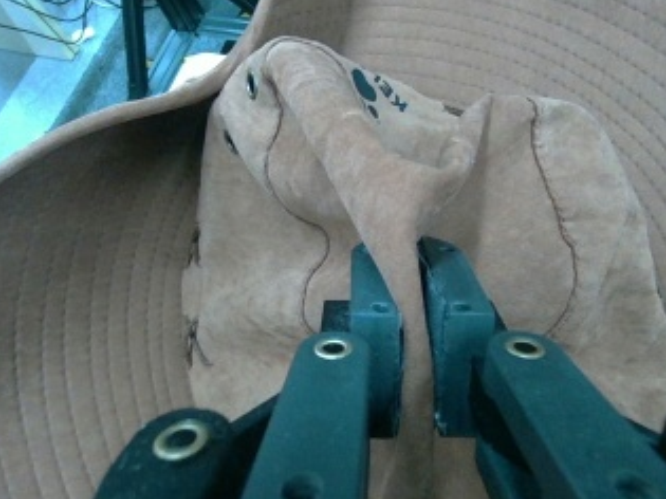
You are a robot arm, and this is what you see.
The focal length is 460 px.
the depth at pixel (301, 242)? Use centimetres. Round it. 15 centimetres.
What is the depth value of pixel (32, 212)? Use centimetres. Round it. 16 centimetres.
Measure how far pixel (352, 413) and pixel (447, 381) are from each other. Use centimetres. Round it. 3 centimetres.
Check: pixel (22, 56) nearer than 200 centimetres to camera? Yep.
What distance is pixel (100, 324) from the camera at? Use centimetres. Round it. 19 centimetres.
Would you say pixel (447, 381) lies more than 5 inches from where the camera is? Nope.
